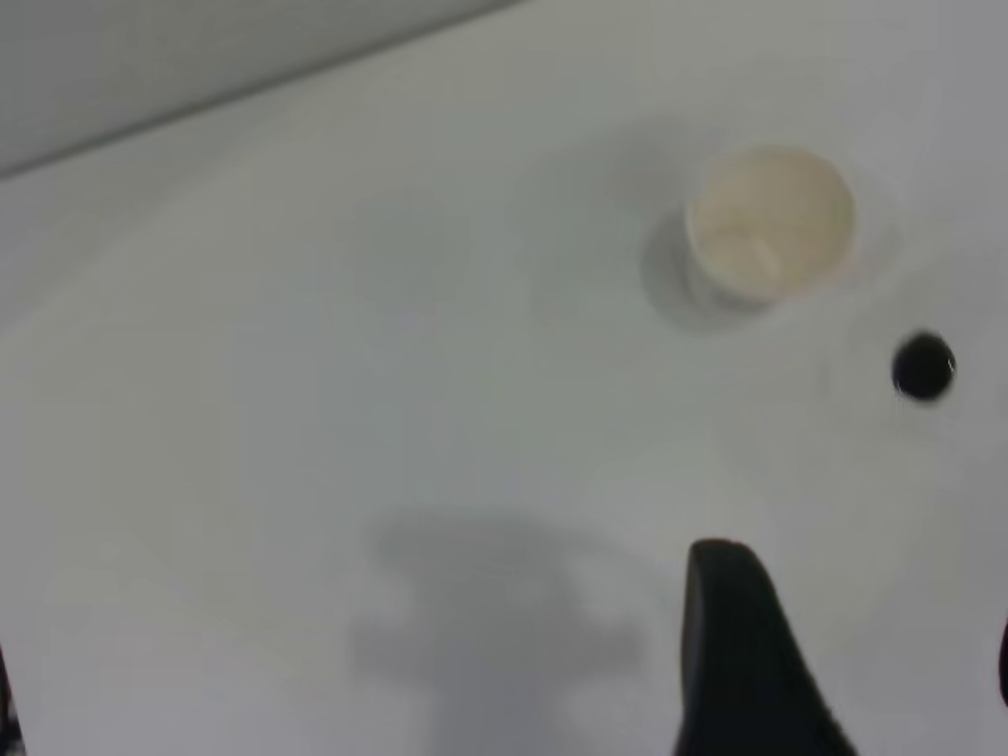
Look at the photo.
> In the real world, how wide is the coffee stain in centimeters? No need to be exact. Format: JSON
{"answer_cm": 4}
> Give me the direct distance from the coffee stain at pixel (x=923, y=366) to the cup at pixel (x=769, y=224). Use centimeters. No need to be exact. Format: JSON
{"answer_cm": 13}
